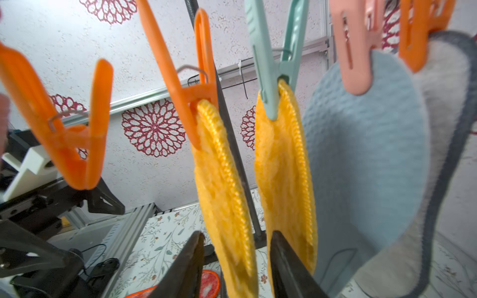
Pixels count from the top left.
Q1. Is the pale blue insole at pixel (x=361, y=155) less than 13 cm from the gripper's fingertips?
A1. yes

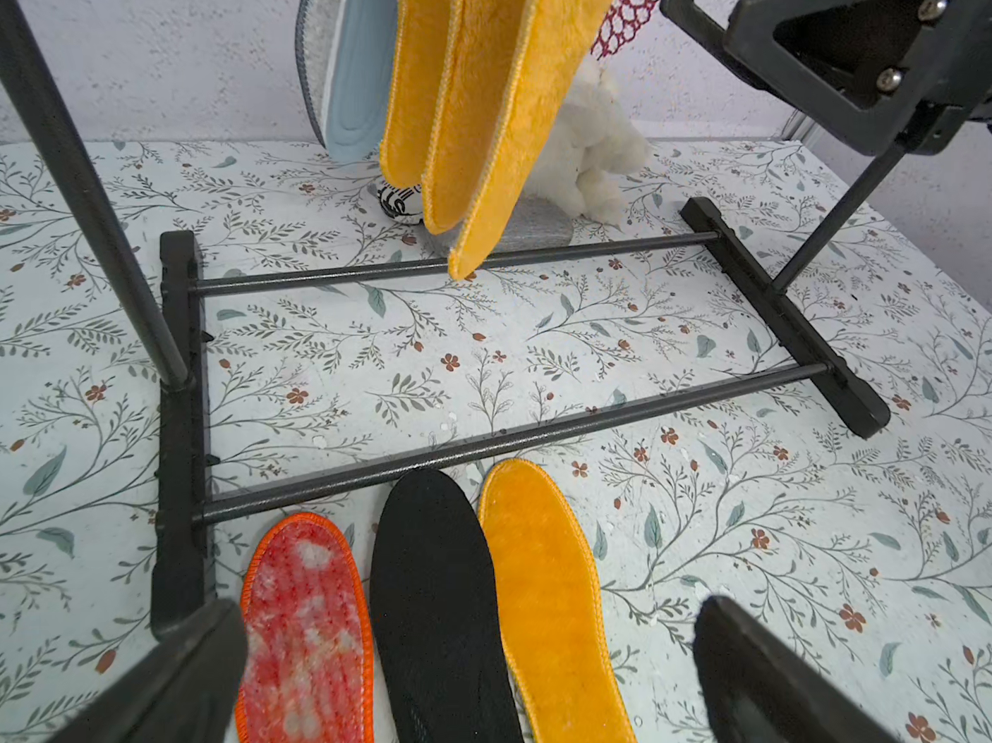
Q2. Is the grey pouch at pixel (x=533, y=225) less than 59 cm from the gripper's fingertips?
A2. yes

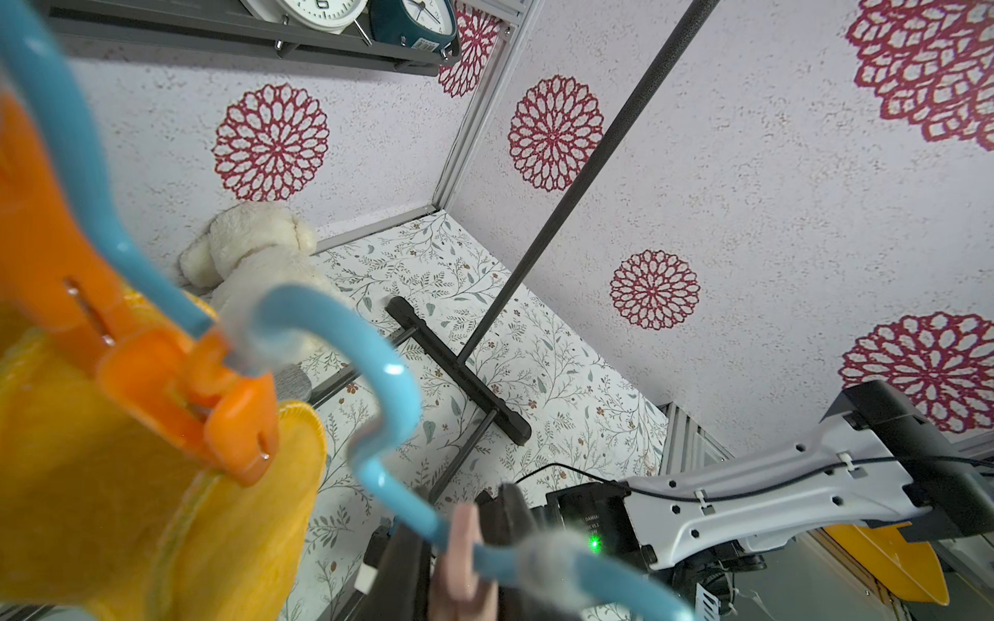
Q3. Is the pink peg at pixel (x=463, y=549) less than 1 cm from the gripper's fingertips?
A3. no

